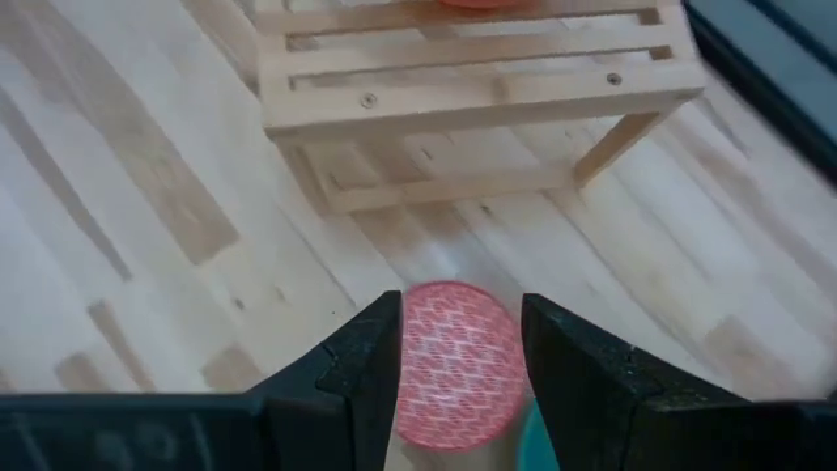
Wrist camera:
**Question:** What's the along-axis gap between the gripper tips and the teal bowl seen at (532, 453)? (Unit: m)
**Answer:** About 0.156 meters, forward only.

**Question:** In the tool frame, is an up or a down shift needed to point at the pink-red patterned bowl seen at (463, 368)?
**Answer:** Shift down.

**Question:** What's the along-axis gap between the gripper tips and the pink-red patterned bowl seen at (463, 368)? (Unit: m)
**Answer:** About 0.151 meters, forward only.

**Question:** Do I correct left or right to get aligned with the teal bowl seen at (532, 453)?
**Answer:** Looks like right.

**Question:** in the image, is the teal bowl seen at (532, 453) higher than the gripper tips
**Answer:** No.

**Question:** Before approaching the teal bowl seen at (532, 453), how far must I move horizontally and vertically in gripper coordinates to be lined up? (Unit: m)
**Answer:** It's 0.073 meters to the right and 0.219 meters down in the gripper's frame.

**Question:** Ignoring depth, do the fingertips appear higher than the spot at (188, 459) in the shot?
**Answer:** Yes.

